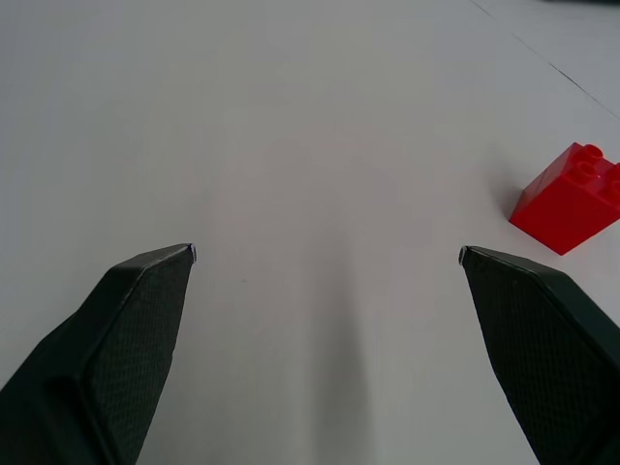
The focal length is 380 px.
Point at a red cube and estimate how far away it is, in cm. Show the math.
Pixel: (573, 198)
Endpoints: (544, 170), (601, 230)
Span in the image = √((601 - 544)² + (230 - 170)²) = 83 px
Physical span ≈ 3.7 cm
Distance from the camera = focal length × physical span / span in the image = 380 × 3.7 / 83 = 16.9 cm
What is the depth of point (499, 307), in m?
0.081
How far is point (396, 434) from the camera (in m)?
0.127
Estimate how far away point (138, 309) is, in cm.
6.8
